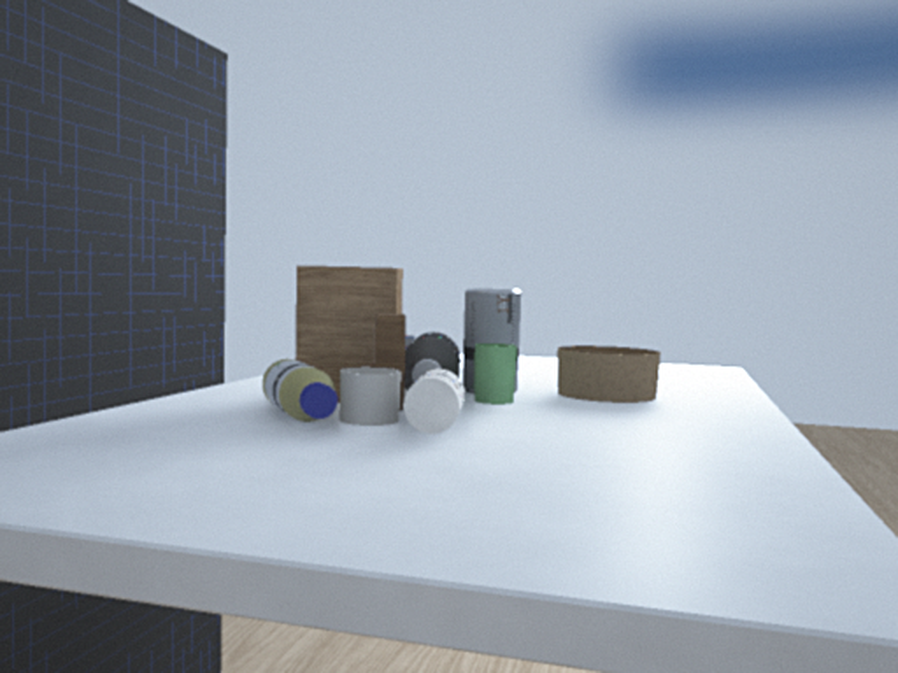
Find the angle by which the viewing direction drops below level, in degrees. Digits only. 4
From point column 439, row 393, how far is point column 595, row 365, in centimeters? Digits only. 27.5
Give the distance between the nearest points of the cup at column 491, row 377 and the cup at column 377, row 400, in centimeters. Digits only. 13.5
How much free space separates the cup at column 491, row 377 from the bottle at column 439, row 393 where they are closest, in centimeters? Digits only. 8.0
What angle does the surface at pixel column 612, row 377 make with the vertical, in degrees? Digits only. 2
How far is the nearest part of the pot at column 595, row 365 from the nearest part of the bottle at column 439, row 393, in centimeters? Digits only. 18.6
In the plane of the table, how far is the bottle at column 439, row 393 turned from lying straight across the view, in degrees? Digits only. 86
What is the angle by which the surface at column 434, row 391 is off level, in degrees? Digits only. 90
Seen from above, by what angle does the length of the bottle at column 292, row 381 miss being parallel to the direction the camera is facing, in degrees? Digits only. 25
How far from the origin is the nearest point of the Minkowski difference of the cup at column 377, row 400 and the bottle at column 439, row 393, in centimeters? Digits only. 1.0
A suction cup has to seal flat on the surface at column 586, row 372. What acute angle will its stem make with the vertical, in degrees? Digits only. 88
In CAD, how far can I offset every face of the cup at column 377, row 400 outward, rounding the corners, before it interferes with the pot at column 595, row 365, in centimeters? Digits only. 24.8
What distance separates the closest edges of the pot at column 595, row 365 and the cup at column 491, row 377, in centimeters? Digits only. 7.4
